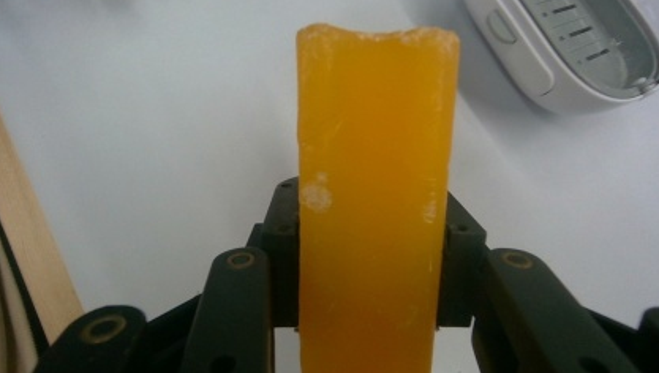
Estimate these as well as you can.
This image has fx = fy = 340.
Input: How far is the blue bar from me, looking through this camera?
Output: I don't see the blue bar anywhere in the frame.
Input: Point to an orange bar, then give the depth in centimetres.
Output: <376, 138>, 6.9 centimeters
